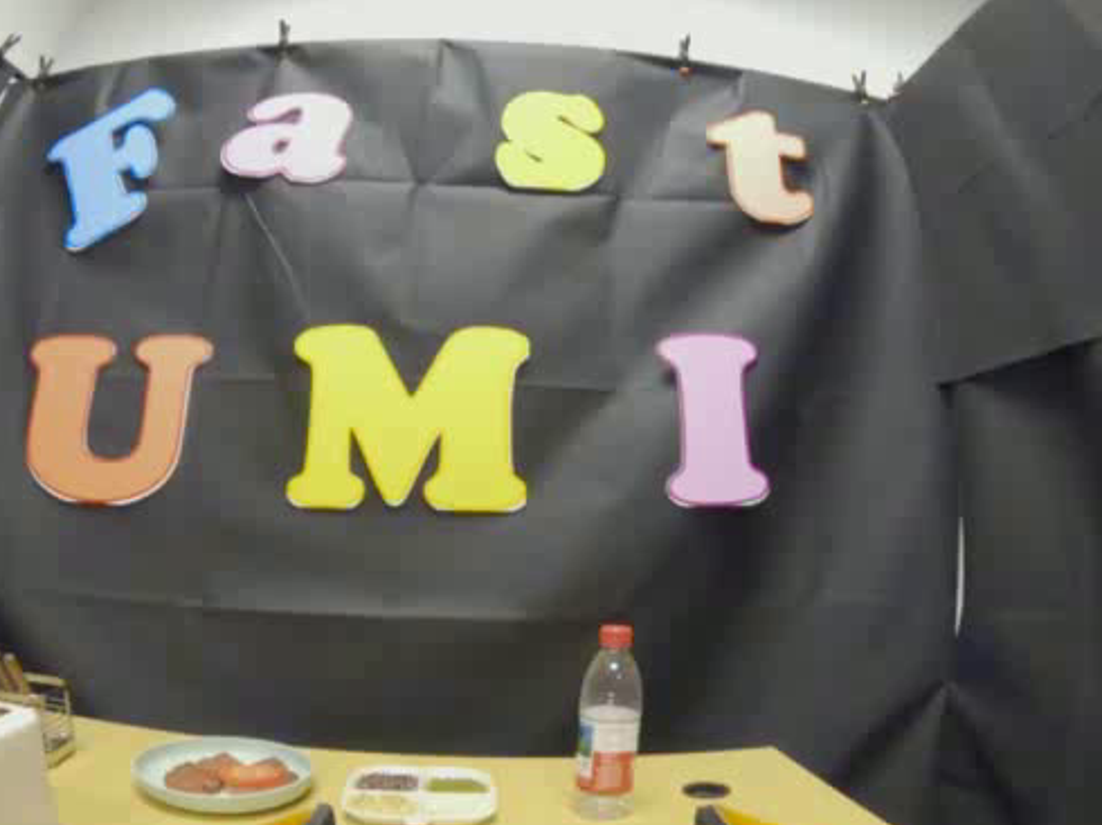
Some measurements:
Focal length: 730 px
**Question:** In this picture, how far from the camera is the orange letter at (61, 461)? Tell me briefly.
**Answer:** The range from the camera to the orange letter at (61, 461) is 38.6in.

